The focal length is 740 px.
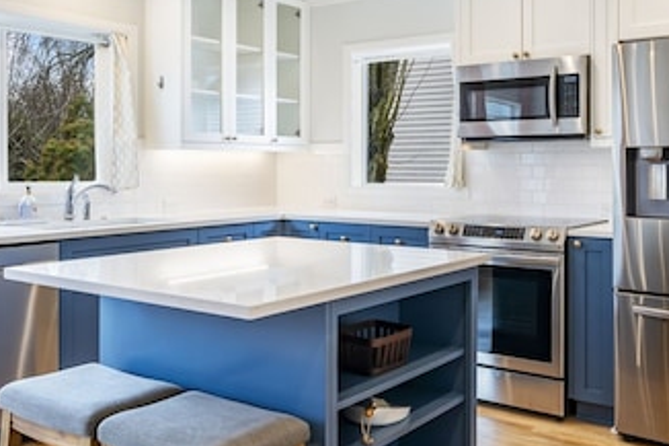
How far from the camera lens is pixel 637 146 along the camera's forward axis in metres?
3.22

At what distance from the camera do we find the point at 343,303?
2.05 metres

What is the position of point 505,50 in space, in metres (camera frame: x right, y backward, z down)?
(0.97, -4.06, -0.97)

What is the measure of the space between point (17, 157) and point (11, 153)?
0.04 meters

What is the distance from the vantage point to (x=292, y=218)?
4839mm

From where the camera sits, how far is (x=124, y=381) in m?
2.26

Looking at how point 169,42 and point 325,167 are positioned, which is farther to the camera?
point 325,167

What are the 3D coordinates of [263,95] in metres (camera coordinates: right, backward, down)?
(-0.48, -5.11, -0.88)

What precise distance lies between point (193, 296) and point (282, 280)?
1.02 ft

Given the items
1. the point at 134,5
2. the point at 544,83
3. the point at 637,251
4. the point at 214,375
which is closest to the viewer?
the point at 214,375

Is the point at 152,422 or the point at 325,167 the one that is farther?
the point at 325,167

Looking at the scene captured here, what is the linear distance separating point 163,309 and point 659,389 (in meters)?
2.17

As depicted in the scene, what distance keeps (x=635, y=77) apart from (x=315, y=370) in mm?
2081

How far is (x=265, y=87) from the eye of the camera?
5.12m

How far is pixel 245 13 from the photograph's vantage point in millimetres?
4931

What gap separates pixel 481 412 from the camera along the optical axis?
391 cm

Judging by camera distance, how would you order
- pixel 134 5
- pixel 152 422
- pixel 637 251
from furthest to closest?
pixel 134 5 → pixel 637 251 → pixel 152 422

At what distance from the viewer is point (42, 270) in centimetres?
223

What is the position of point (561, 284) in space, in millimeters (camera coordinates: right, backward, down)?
(1118, -3640, 299)

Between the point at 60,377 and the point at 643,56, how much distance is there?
2613 mm

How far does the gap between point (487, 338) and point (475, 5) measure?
1.87m

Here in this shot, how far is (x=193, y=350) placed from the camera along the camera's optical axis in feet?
7.68

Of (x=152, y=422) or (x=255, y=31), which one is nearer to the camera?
(x=152, y=422)
